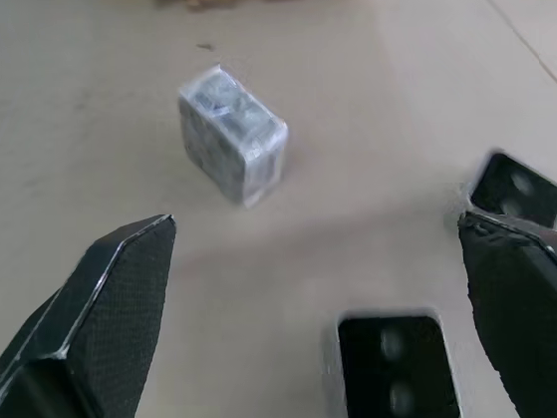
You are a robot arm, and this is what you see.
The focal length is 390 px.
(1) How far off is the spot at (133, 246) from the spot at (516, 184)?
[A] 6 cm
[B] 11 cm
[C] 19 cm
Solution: [C]
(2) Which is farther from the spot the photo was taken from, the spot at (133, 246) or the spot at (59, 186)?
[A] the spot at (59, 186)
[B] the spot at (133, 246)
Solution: [A]
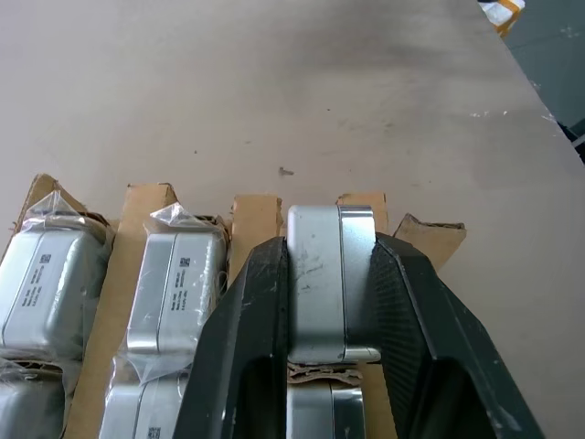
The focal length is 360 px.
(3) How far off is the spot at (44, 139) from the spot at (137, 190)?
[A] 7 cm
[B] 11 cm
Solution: [B]
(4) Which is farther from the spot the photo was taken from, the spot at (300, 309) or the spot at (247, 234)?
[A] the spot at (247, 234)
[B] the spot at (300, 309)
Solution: [A]
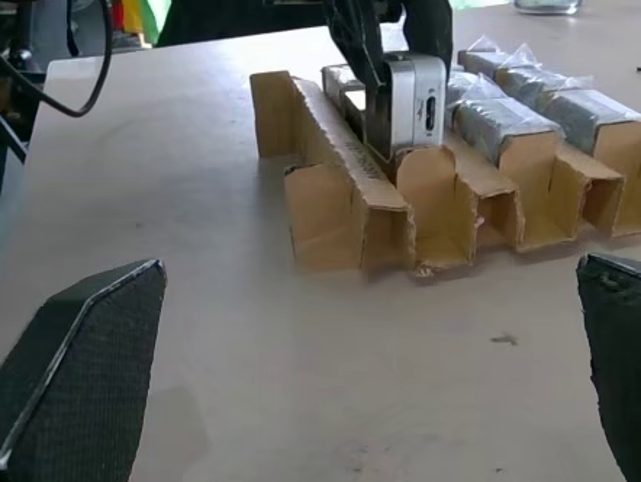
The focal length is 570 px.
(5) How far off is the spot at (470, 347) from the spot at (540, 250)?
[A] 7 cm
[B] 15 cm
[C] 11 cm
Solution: [A]
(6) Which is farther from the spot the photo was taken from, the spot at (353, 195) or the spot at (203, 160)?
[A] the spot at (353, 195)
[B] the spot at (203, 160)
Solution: [B]
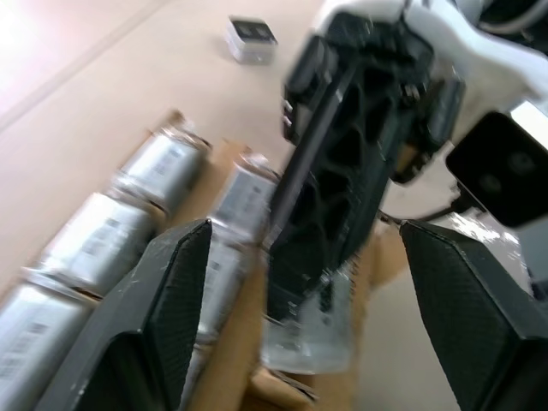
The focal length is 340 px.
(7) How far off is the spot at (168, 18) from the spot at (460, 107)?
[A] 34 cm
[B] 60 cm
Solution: [A]
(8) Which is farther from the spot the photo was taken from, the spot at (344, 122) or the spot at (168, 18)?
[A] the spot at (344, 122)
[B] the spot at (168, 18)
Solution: [B]
